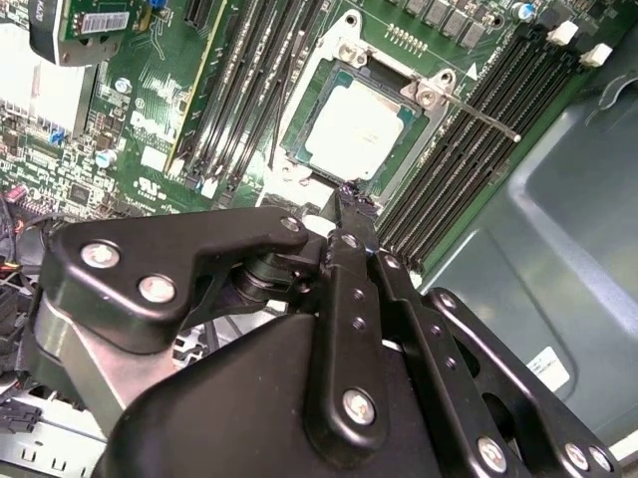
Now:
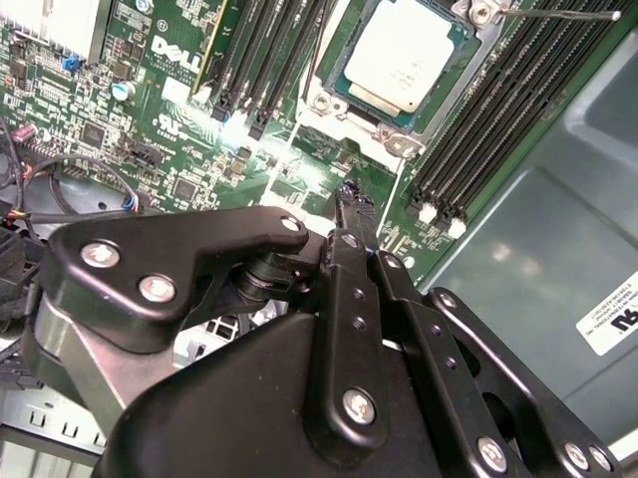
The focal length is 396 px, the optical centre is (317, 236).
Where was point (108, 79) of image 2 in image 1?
[91, 147]
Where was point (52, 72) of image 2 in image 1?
[41, 140]
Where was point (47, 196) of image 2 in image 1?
[38, 247]
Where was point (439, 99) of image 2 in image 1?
[394, 166]
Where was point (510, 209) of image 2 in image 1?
[461, 265]
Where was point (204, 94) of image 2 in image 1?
[178, 166]
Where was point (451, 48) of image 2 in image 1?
[401, 125]
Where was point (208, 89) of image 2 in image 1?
[182, 161]
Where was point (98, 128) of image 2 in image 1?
[83, 189]
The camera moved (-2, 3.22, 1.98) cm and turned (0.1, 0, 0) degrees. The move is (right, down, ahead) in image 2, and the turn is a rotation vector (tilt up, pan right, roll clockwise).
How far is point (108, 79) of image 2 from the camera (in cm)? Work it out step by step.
Same point in image 1: (91, 147)
Lens distortion: small
Corrected for the turn = (91, 147) rotated by (-0.1, 0, 0) degrees = (91, 148)
Disparity in y = 148 - 79 = 69 px
Pixels from centre = 148 - 236 = -88 px
Depth = (focal length * move down - pixels from centre * move ahead) / disparity = (396 * 3.22 - (-88) * 1.98) / 69 = (1275.12 - (-174.24)) / 69 = 1449.36 / 69 = 21.0 cm
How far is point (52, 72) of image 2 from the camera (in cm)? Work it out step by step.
Same point in image 1: (41, 140)
Lens distortion: small
Corrected for the turn = (41, 140) rotated by (-0.1, 0, 0) degrees = (41, 141)
Disparity in y = 141 - 72 = 69 px
Pixels from centre = 141 - 236 = -95 px
Depth = (focal length * move down - pixels from centre * move ahead) / disparity = (396 * 3.22 - (-95) * 1.98) / 69 = (1275.12 - (-188.1)) / 69 = 1463.22 / 69 = 21.2 cm
